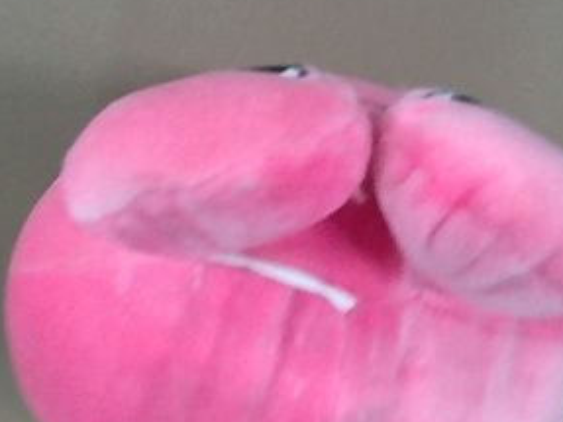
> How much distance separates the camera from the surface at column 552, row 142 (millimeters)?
Estimated at 301 millimeters.
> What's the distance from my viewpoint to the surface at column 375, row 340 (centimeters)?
It's 17.5 centimeters away.
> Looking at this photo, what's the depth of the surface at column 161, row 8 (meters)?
Roughly 0.299 meters.
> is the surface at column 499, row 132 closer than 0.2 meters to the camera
yes
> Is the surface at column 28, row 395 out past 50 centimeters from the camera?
no
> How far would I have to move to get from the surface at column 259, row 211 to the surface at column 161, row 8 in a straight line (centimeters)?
Close to 17.9 centimeters.
